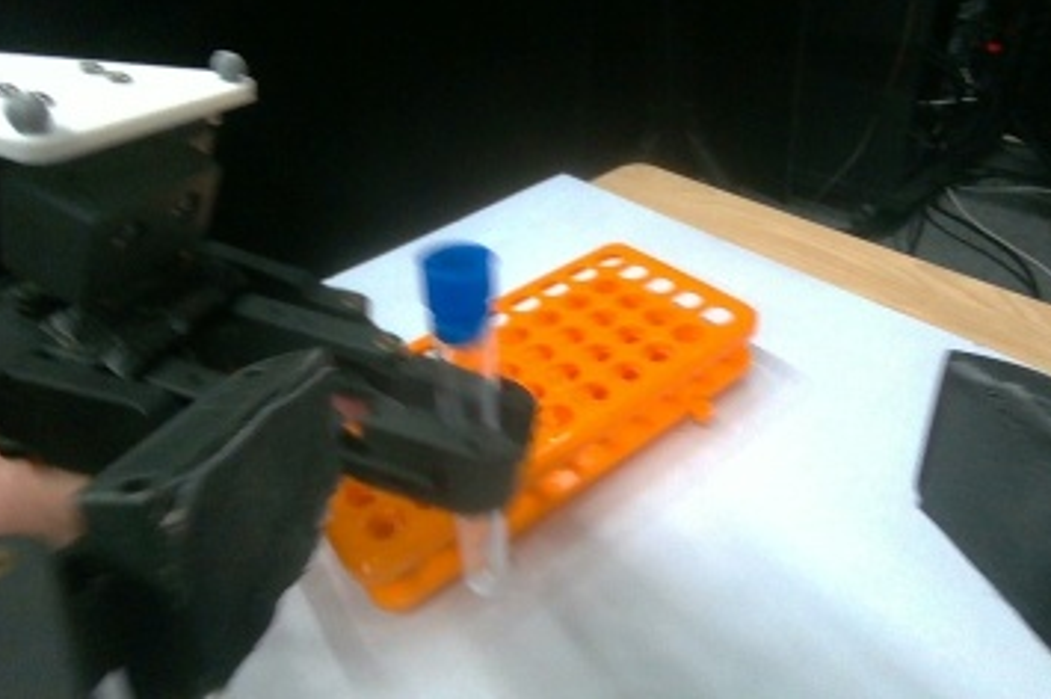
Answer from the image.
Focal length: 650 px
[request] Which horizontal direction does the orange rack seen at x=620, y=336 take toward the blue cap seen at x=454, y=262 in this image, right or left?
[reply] Left
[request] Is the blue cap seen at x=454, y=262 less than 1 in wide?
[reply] Yes
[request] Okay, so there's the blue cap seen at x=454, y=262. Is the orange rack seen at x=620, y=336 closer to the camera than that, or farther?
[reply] Farther
